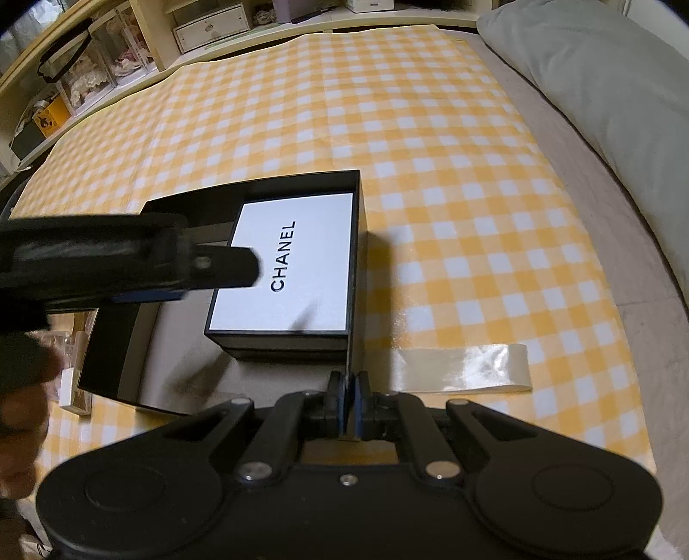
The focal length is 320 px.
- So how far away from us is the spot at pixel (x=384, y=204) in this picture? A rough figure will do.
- 0.28 m
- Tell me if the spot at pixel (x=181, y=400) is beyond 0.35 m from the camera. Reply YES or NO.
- NO
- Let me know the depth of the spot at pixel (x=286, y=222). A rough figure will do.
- 0.22 m
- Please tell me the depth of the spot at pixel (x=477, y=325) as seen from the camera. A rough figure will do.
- 0.22 m
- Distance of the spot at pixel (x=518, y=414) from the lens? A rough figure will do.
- 0.19 m
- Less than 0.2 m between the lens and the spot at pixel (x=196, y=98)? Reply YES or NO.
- NO
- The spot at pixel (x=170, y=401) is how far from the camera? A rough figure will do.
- 0.22 m
